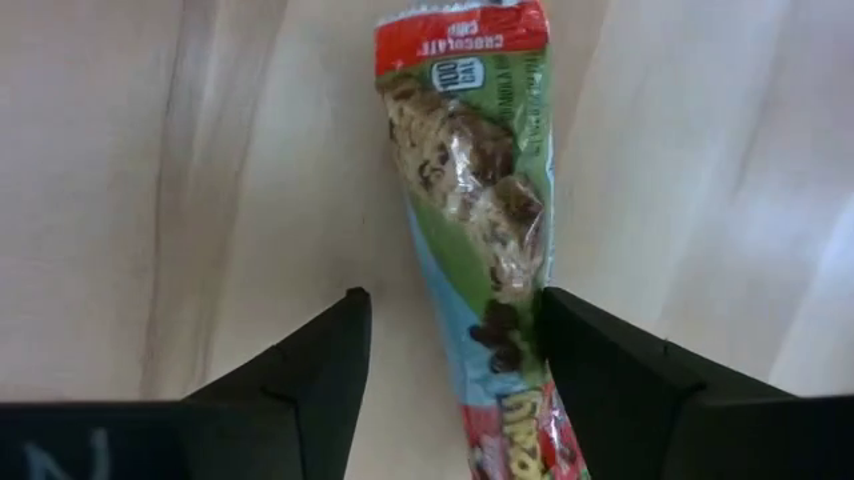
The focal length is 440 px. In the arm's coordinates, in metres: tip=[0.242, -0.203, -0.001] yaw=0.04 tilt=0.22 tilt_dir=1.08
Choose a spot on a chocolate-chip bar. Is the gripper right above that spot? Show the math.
Chocolate-chip bar: pixel (470, 200)
Where the gripper would land: (466, 311)
Error right in the picture: about -0.002 m
Error up in the picture: about 0.029 m
Picture right, in the arm's axes = (cos(yaw), sin(yaw)) = (cos(0.04), sin(0.04)) = (0.999, 0.040)
Picture up, in the arm's axes = (-sin(yaw), cos(yaw)) = (-0.040, 0.999)
Move = error right * picture right + error up * picture up = -0.002 * (0.999, 0.040) + 0.029 * (-0.040, 0.999) = (-0.003, 0.029) m
New position = tip + move = (0.242, -0.203) + (-0.003, 0.029) = (0.239, -0.174) m
Length of the move = sqrt((-0.003)^2 + 0.029^2) = 0.029 m
Lined up (within 0.02 m)? 0.029 >= 0.02, so no
